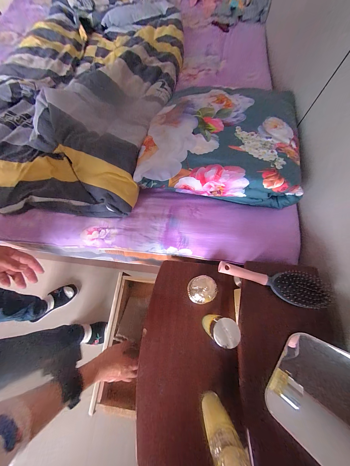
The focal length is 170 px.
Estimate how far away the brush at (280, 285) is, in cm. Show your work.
Edge pixels: (217, 269), (330, 297)
True size parallel to the image plane ≈ 24.4 cm
Apparent size = √((330 − 217)² + (297 − 269)²) = 116 px
Distance from the camera = focal length × true size / apparent size = 170 × 24.4 / 116 = 35.8 cm
